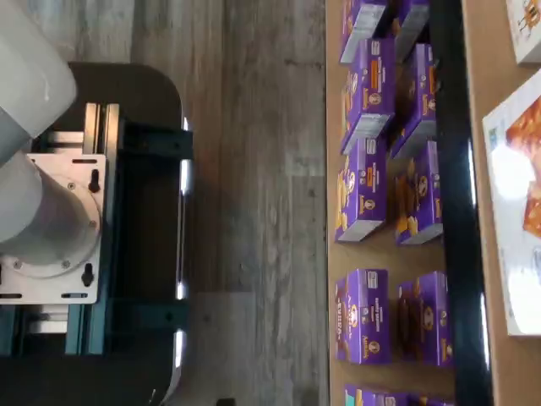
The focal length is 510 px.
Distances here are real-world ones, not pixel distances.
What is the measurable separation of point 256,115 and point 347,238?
359 millimetres

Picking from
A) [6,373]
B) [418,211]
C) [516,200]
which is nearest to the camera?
[516,200]

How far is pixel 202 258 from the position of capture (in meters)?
1.030

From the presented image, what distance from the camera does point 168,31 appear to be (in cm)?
115.7

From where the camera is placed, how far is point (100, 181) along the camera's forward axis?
2.121 feet

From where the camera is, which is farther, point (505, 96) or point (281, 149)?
point (281, 149)

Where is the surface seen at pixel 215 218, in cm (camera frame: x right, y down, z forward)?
(-12.8, 1.3, 105.2)

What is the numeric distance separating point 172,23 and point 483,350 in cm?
105.1

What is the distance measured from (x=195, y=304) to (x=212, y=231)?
0.491ft

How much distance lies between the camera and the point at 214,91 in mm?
1125

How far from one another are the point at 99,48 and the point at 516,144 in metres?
1.044

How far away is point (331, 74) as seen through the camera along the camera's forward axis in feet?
3.538

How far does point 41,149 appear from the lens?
709 millimetres

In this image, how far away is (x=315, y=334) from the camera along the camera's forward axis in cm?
100.6

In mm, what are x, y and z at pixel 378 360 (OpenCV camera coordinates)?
(145, 213, 736)

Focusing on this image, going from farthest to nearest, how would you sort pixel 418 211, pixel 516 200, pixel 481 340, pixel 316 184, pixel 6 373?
pixel 316 184 > pixel 418 211 > pixel 6 373 > pixel 481 340 > pixel 516 200

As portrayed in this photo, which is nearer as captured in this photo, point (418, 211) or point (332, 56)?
point (418, 211)

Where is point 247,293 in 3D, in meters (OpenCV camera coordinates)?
(-0.061, 0.163, 1.017)

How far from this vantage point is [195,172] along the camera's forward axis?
3.529 feet

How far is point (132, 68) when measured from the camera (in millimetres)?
762

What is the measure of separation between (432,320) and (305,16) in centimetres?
75.7

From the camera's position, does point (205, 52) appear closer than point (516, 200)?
No

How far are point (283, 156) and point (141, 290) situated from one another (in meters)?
0.506
